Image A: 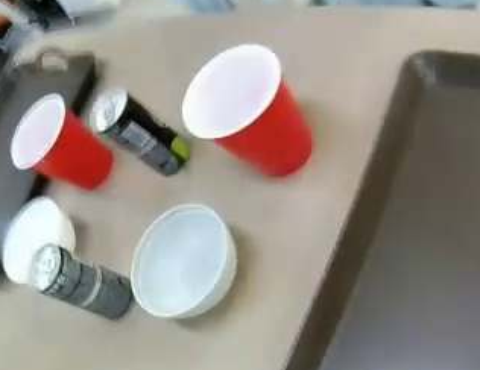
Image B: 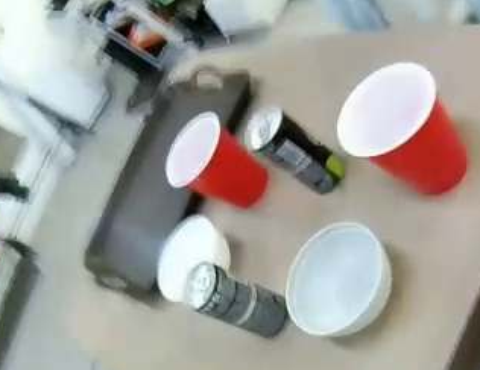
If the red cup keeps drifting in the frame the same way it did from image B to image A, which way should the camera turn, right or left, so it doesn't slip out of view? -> Left.
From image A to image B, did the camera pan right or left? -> Left.
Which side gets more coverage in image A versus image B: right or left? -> Right.
